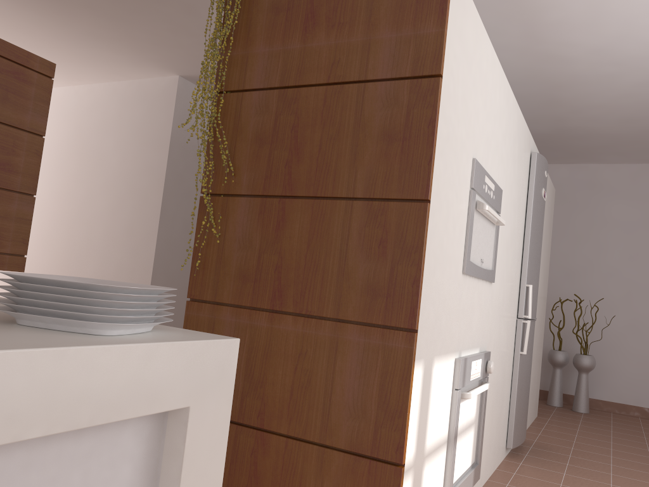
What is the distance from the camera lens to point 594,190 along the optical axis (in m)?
5.85

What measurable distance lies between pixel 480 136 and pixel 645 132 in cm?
323

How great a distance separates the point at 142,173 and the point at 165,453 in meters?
4.13

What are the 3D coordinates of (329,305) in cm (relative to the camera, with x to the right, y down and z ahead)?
(2, 20, 184)

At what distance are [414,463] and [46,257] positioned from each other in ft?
14.4

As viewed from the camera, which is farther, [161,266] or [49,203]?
[49,203]

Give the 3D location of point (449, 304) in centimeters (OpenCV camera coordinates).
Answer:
(45, 22, 202)

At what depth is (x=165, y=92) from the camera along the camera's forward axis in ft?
15.3

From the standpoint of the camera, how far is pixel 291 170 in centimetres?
197

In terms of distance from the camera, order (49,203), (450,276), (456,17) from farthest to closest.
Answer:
(49,203), (450,276), (456,17)

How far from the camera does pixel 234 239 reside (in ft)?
6.72

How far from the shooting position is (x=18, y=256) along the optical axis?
3.09 metres

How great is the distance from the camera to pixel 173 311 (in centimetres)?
475

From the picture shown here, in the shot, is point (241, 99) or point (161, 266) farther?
point (161, 266)

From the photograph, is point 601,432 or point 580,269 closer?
point 601,432

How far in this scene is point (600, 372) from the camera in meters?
5.63

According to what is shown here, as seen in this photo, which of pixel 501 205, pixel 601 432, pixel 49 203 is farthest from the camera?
pixel 49 203

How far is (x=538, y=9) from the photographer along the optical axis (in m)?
3.00

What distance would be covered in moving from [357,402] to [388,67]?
1.09 m

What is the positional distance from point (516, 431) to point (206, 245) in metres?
2.40

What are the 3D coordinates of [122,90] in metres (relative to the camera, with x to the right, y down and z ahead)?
(-1.76, -1.34, 4.91)

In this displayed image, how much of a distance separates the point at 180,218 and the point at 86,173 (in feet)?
3.33

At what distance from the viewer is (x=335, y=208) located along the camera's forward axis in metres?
1.88
